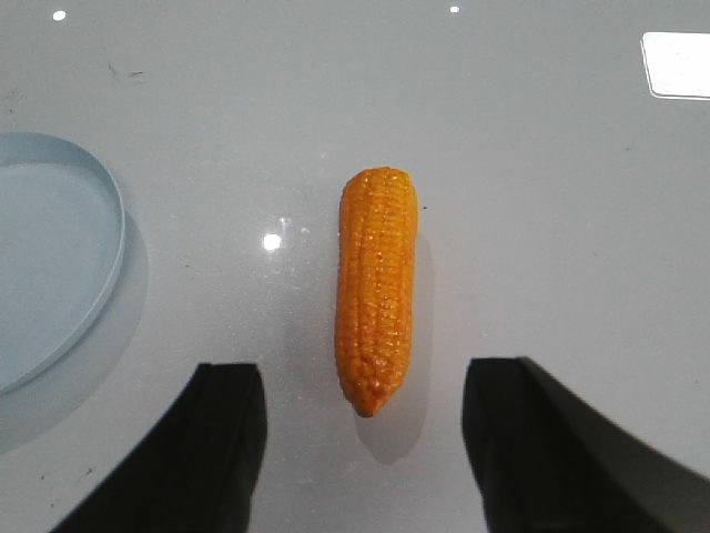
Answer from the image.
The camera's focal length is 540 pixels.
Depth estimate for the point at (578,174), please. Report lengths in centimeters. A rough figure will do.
34 centimetres.

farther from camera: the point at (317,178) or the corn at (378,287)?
The point at (317,178).

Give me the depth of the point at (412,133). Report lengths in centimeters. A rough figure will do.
37 centimetres.

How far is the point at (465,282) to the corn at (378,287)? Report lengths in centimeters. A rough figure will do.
7 centimetres.

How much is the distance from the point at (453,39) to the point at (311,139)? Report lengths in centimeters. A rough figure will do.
14 centimetres.

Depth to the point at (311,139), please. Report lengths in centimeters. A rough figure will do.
37 centimetres.

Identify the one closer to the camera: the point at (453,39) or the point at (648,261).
The point at (648,261).

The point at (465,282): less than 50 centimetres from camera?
Yes.

